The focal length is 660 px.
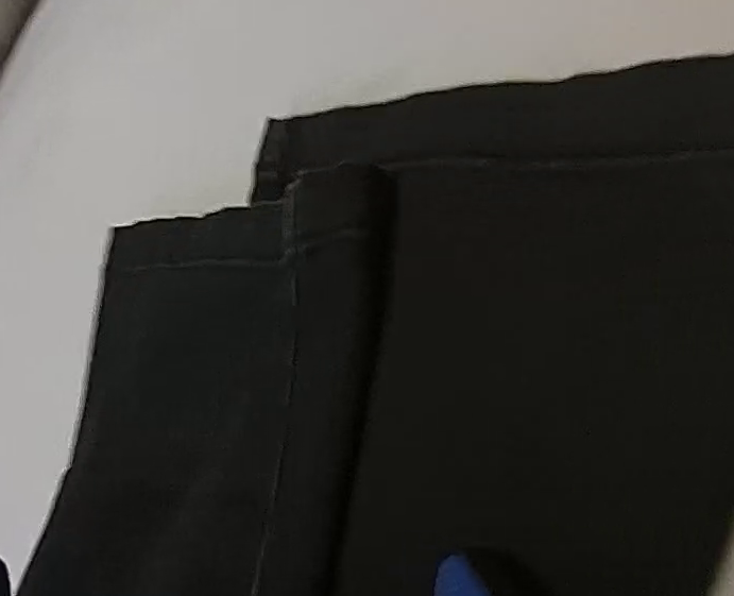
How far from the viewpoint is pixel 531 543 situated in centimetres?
11.7

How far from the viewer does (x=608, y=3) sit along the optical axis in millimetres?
140

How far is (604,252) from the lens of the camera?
126 mm

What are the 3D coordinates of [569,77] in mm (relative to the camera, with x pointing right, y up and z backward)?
(49, 51, -142)

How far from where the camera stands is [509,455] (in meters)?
0.129

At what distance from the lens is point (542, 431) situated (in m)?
0.126

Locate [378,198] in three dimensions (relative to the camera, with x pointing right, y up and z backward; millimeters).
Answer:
(4, 26, -170)

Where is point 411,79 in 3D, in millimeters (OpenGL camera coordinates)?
(15, 62, -179)

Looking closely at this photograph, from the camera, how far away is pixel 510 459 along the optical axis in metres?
0.128

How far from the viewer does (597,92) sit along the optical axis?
0.456ft

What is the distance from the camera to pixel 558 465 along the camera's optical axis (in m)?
0.121

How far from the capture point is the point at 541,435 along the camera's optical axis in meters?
0.126
